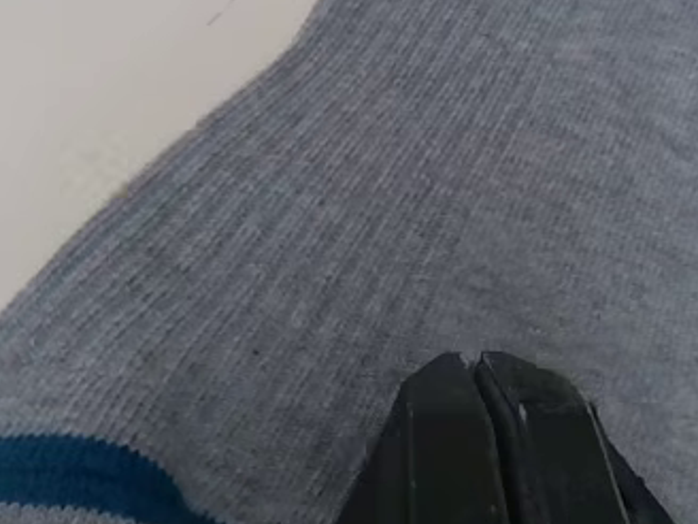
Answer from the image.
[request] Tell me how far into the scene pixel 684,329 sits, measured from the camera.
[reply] 10.0 cm
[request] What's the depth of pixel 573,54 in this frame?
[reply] 11.9 cm
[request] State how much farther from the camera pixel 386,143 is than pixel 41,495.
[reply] 3.3 cm
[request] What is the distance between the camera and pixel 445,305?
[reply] 9.9 cm
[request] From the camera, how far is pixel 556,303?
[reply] 10.0 cm
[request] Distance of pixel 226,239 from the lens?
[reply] 9.7 cm
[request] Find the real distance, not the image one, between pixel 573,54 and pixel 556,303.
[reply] 4.0 cm
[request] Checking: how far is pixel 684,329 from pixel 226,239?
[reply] 5.6 cm
